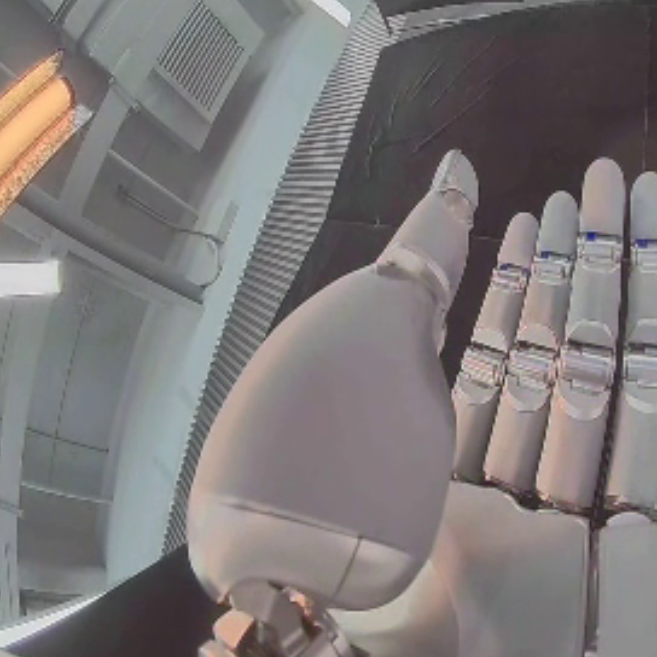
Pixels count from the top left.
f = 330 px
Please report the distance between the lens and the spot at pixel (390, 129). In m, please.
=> In camera coordinates, the spot at pixel (390, 129) has a depth of 1.13 m.
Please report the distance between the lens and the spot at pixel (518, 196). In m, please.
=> In camera coordinates, the spot at pixel (518, 196) has a depth of 0.70 m.
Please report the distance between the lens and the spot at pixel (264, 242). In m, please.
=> In camera coordinates, the spot at pixel (264, 242) has a depth of 1.57 m.
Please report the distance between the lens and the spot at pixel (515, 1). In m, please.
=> In camera coordinates, the spot at pixel (515, 1) has a depth of 0.84 m.
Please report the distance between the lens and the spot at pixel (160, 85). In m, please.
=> In camera coordinates, the spot at pixel (160, 85) has a depth of 1.85 m.
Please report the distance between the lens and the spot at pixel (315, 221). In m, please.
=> In camera coordinates, the spot at pixel (315, 221) has a depth of 1.30 m.
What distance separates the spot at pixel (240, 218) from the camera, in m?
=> The camera depth at the spot at pixel (240, 218) is 1.82 m.
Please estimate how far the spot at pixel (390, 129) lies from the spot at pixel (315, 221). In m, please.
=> The distance separating the spot at pixel (390, 129) and the spot at pixel (315, 221) is roughly 0.41 m.
